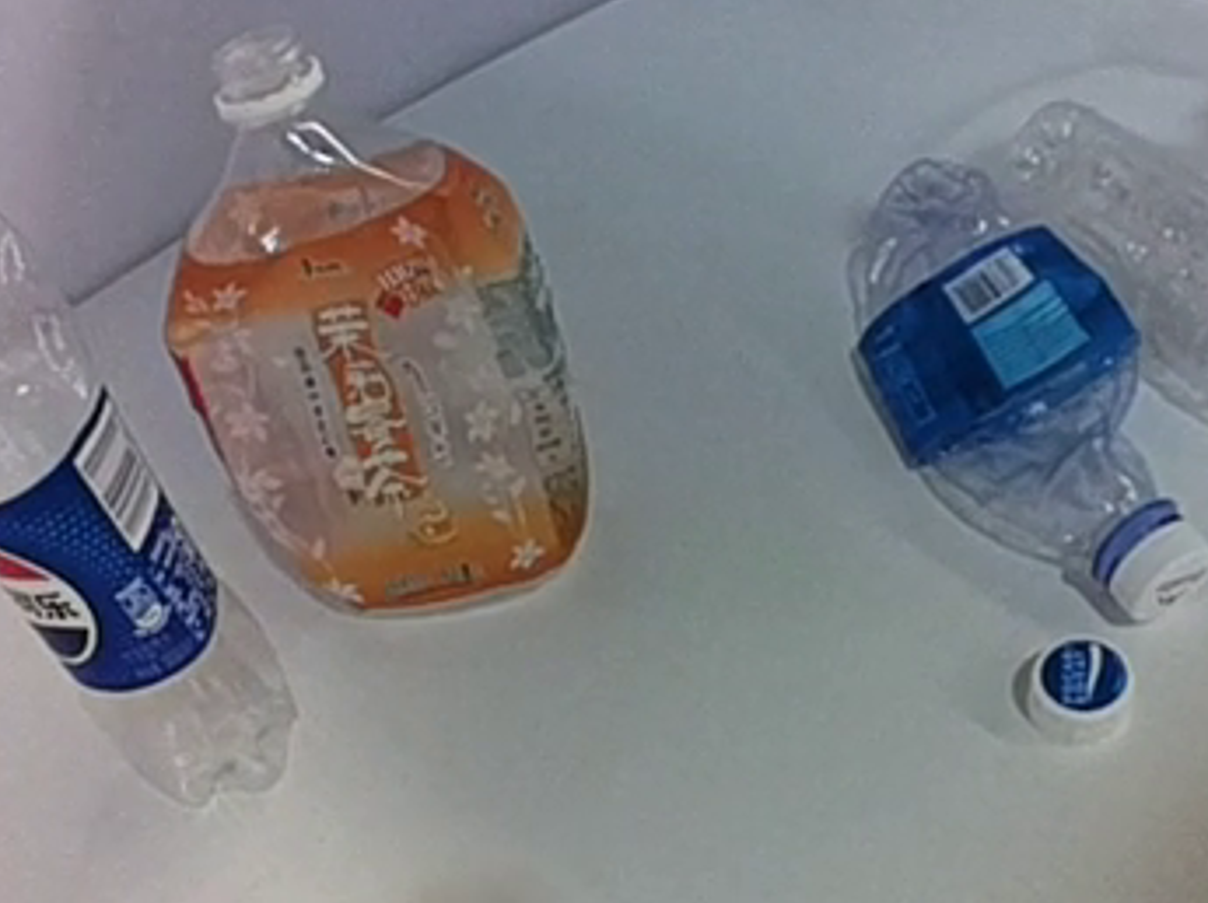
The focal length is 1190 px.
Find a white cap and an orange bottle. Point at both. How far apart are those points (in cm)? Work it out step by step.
White cap: at (1073, 691), depth ≈ 31.7 cm
Orange bottle: at (365, 341), depth ≈ 32.9 cm
Offset across the image ≈ 22.2 cm
Depth offset = 32.9 - 31.7 = 1.2 cm
Distance = sqrt(offset across the image^2 + depth offset^2) = sqrt(22.2^2 + 1.2^2) = 22.2 cm
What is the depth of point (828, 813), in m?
0.318
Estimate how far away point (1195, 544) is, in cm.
33.4
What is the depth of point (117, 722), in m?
0.314
